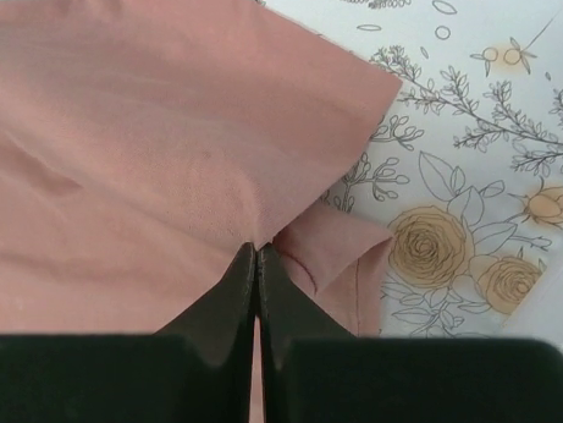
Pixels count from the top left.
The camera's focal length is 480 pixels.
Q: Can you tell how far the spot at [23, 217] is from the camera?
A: 28.7 cm
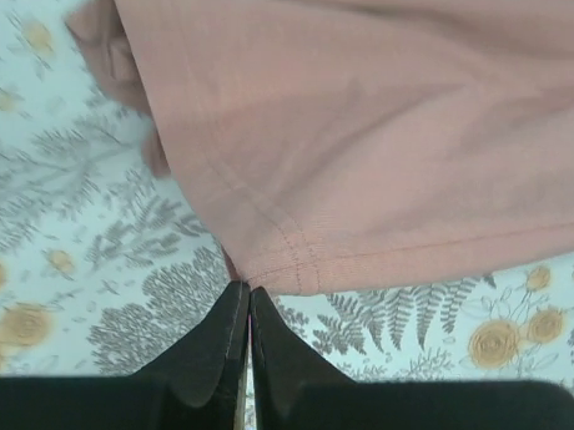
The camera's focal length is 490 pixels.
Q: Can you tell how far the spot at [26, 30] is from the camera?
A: 26.5 cm
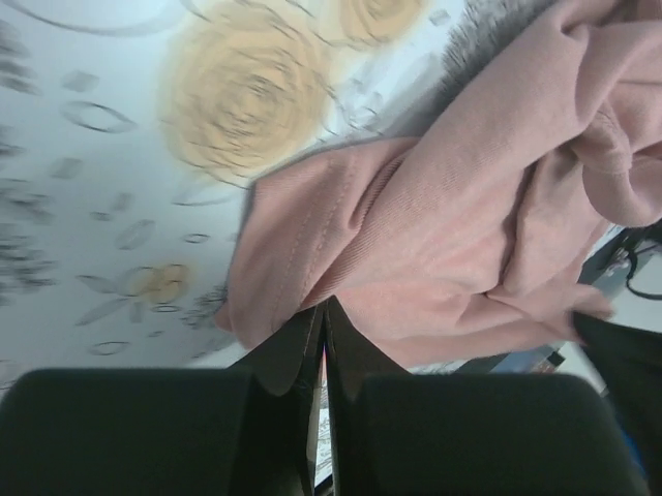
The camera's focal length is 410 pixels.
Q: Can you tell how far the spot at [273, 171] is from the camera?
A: 10.3 cm
